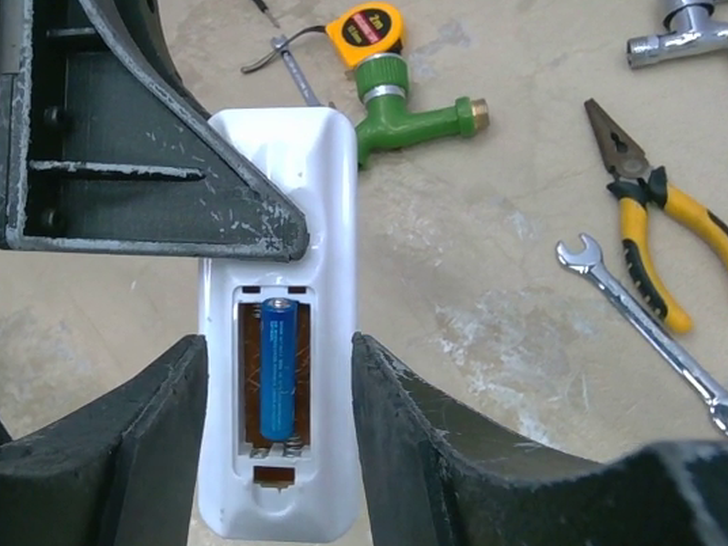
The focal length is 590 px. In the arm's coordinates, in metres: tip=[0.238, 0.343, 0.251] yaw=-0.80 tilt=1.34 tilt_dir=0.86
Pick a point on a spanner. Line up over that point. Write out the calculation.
Spanner: pixel (653, 334)
Spot straight below the gripper: (309, 379)
Error right in the picture ≈ 0.138 m
Error up in the picture ≈ 0.066 m
Picture right, in the arm's axes = (cos(yaw), sin(yaw)) = (cos(-0.80), sin(-0.80)) = (0.697, -0.717)
Picture up, in the arm's axes = (-sin(yaw), cos(yaw)) = (0.717, 0.697)
Move = error right × picture right + error up × picture up = 0.138 × (0.697, -0.717) + 0.066 × (0.717, 0.697) = (0.144, -0.053) m
Goal = tip + move = (0.238, 0.343) + (0.144, -0.053) = (0.382, 0.290) m
Distance to move = √(0.144² + (-0.053)²) = 0.153 m
Lined up before moving (within 0.02 m)? 0.153 ≥ 0.02, so no
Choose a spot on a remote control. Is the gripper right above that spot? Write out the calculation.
Remote control: pixel (296, 156)
Spot straight below the gripper: (309, 379)
Error right in the picture ≈ 0.006 m (measured in the arm's xy plane; from this camera angle, the point appears left of the landing spot)
Error up in the picture ≈ 0.057 m
Picture right, in the arm's axes = (cos(yaw), sin(yaw)) = (cos(-0.80), sin(-0.80)) = (0.697, -0.717)
Picture up, in the arm's axes = (-sin(yaw), cos(yaw)) = (0.717, 0.697)
Move = error right × picture right + error up × picture up = 0.006 × (0.697, -0.717) + 0.057 × (0.717, 0.697) = (0.045, 0.035) m
Goal = tip + move = (0.238, 0.343) + (0.045, 0.035) = (0.283, 0.378) m
Distance to move = √(0.045² + 0.035²) = 0.057 m
Lined up (within 0.02 m)? 0.057 ≥ 0.02, so no
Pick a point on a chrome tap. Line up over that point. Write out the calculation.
Chrome tap: pixel (708, 22)
Spot straight below the gripper: (309, 379)
Error right in the picture ≈ 0.218 m
Error up in the picture ≈ 0.259 m
Picture right, in the arm's axes = (cos(yaw), sin(yaw)) = (cos(-0.80), sin(-0.80)) = (0.697, -0.717)
Picture up, in the arm's axes = (-sin(yaw), cos(yaw)) = (0.717, 0.697)
Move = error right × picture right + error up × picture up = 0.218 × (0.697, -0.717) + 0.259 × (0.717, 0.697) = (0.338, 0.024) m
Goal = tip + move = (0.238, 0.343) + (0.338, 0.024) = (0.576, 0.367) m
Distance to move = √(0.338² + 0.024²) = 0.339 m
Lined up before moving (within 0.02 m)? 0.339 ≥ 0.02, so no
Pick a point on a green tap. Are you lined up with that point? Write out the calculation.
Green tap: pixel (395, 116)
Spot straight below the gripper: (309, 379)
Error right in the picture ≈ 0.015 m
Error up in the picture ≈ 0.234 m
Picture right, in the arm's axes = (cos(yaw), sin(yaw)) = (cos(-0.80), sin(-0.80)) = (0.697, -0.717)
Picture up, in the arm's axes = (-sin(yaw), cos(yaw)) = (0.717, 0.697)
Move = error right × picture right + error up × picture up = 0.015 × (0.697, -0.717) + 0.234 × (0.717, 0.697) = (0.178, 0.152) m
Goal = tip + move = (0.238, 0.343) + (0.178, 0.152) = (0.416, 0.495) m
Distance to move = √(0.178² + 0.152²) = 0.234 m
Lined up (within 0.02 m)? 0.234 ≥ 0.02, so no
